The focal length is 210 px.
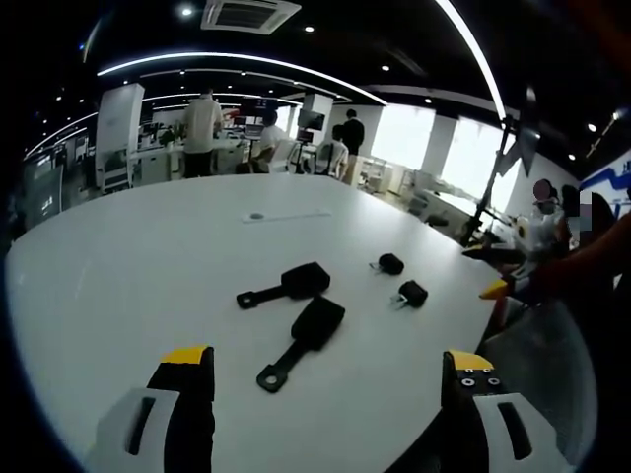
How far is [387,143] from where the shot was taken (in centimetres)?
465.3

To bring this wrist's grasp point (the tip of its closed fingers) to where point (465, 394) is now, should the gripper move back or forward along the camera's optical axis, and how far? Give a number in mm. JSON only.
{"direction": "back", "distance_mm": 62}

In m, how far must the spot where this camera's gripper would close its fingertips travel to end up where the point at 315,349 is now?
0.156

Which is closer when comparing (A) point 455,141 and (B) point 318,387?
(B) point 318,387

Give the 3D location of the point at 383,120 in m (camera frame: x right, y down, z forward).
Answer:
(1.514, -3.478, 4.586)

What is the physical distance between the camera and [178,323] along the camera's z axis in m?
0.228

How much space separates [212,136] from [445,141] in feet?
14.515

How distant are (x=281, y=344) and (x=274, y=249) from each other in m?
0.230

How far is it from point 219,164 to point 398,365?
299.0cm

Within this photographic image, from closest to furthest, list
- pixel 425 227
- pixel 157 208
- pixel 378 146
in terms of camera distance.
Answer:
pixel 157 208 < pixel 425 227 < pixel 378 146

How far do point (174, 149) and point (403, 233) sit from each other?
2885 mm

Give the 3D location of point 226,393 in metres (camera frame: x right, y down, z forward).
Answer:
(-0.110, 0.157, 0.173)

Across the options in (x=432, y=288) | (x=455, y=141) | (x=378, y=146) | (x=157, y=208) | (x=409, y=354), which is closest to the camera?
(x=409, y=354)

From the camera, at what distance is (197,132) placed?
1.747 m

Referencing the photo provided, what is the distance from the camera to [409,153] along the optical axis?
4277mm

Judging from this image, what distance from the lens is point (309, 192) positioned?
2.822 ft

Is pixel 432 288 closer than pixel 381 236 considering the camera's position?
Yes

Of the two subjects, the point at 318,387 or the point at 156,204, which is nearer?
the point at 318,387

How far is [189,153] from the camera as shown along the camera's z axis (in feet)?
6.062

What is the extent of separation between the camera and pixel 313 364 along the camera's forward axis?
0.770 feet

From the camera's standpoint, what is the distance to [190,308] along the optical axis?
0.255 meters

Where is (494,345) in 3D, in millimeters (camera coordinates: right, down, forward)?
(324, 179, 273)

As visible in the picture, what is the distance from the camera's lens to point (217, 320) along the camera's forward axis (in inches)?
9.99

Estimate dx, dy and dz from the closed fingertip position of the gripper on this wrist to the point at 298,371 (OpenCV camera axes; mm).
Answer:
(-37, 86, 106)

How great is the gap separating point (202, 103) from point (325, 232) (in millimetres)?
2368

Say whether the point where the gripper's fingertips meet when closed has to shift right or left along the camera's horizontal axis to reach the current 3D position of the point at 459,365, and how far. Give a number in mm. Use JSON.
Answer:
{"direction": "right", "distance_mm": 62}

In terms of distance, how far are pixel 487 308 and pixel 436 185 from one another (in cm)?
333.3
